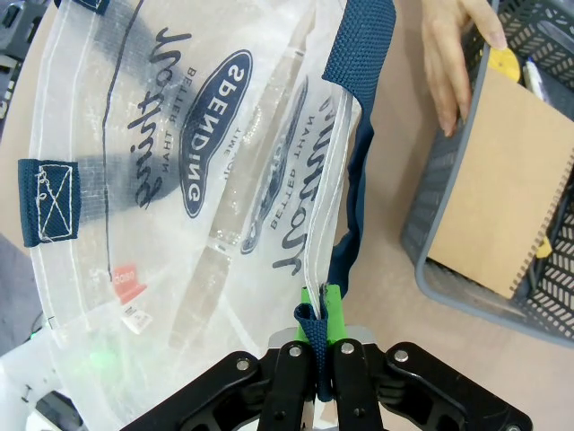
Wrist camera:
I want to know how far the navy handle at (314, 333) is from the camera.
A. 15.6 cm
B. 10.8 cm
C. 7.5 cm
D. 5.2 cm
B
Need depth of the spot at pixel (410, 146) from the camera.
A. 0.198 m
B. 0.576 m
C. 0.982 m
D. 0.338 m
D
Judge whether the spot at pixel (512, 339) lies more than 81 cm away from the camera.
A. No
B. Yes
A
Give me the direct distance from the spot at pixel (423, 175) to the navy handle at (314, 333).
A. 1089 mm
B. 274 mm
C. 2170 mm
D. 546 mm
B
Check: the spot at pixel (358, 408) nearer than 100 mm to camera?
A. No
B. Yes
B
